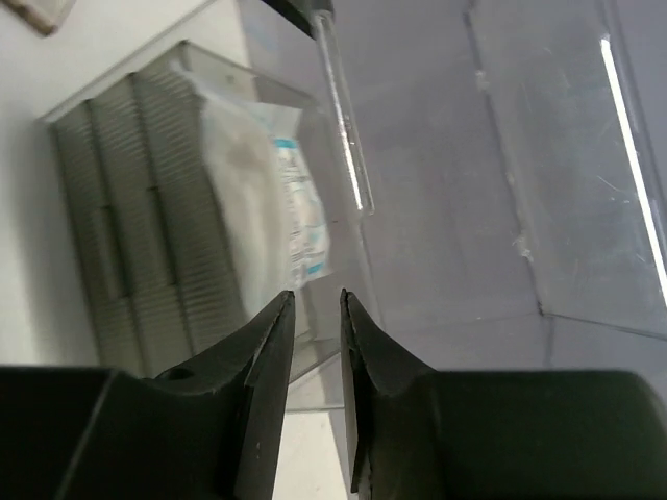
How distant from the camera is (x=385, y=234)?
0.54 meters

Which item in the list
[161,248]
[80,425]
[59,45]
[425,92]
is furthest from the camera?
[425,92]

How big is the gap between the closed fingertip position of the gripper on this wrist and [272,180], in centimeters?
14.5

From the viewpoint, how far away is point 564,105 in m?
0.42

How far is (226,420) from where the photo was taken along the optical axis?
6.3 cm

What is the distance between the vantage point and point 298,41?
1.937 feet

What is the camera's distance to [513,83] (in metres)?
0.46

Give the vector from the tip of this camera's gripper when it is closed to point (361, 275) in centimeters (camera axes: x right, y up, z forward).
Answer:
(3.4, -0.3, 27.1)

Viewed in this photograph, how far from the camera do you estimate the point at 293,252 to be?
0.966 feet

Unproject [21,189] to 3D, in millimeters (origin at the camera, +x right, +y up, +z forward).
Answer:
(-238, 51, 307)

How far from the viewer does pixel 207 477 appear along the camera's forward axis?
6.3cm

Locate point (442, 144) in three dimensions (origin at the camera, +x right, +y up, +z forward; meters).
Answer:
(0.133, 0.138, 0.501)

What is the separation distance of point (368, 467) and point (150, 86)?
0.29 metres

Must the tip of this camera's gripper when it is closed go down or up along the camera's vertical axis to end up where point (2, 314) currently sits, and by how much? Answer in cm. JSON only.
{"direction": "down", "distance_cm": 2.3}

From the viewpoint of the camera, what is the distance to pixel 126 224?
0.30m

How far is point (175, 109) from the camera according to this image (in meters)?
0.27

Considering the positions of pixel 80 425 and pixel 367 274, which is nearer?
pixel 80 425

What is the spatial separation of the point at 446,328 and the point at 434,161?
0.689 feet

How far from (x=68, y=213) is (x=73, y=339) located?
103 millimetres

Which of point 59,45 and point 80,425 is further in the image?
point 59,45

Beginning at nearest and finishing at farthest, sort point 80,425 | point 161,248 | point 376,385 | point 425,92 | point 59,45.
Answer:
1. point 80,425
2. point 376,385
3. point 161,248
4. point 59,45
5. point 425,92

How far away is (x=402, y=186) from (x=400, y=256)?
0.09 m

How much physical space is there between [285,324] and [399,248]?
0.42 meters

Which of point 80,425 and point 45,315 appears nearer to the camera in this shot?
point 80,425

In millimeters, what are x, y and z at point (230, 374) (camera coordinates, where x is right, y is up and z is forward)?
(-19, -22, 76)

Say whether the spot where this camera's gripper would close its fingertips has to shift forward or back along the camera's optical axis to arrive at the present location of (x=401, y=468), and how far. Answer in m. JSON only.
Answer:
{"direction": "back", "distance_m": 0.098}

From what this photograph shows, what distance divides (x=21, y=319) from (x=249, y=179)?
0.637ft
